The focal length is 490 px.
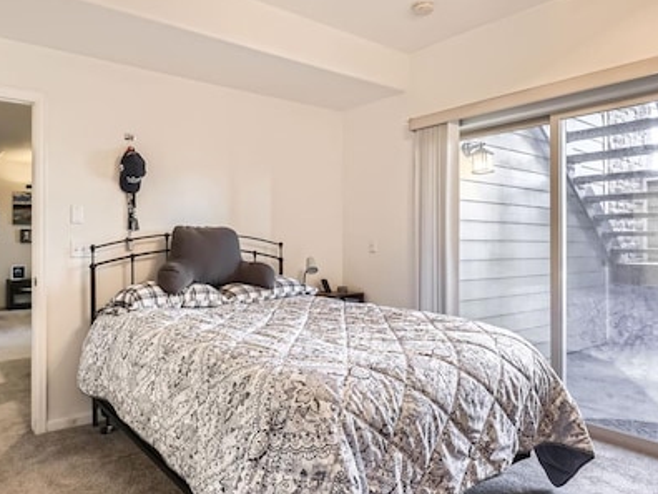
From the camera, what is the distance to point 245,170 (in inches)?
155

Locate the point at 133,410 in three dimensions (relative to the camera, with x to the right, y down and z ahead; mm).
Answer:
(-899, 745, 2175)

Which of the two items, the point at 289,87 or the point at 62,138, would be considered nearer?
the point at 62,138

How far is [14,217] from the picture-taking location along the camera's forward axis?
793 centimetres

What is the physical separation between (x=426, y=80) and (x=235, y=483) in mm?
3383

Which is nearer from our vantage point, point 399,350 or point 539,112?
point 399,350

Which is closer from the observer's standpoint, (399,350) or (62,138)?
(399,350)

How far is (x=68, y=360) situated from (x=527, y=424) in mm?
2680

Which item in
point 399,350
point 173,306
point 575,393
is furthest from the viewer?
point 575,393

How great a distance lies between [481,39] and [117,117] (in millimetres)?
2615

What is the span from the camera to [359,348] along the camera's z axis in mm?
2012

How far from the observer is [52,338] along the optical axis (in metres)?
2.99

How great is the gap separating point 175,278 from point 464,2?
2.54m

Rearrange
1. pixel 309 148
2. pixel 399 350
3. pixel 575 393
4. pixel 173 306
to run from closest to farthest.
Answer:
pixel 399 350
pixel 173 306
pixel 575 393
pixel 309 148

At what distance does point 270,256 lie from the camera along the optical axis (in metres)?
4.14

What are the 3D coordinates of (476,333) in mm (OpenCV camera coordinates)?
(652, 391, 2332)

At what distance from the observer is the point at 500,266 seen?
404 centimetres

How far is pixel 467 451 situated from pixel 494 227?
8.12 ft

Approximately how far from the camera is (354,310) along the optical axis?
9.57 feet

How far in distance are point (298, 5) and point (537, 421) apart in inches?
107

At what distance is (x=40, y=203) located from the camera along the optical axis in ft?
9.59

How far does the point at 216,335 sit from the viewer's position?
2.12 meters

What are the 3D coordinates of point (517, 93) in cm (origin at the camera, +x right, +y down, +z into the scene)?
(121, -100, 337)
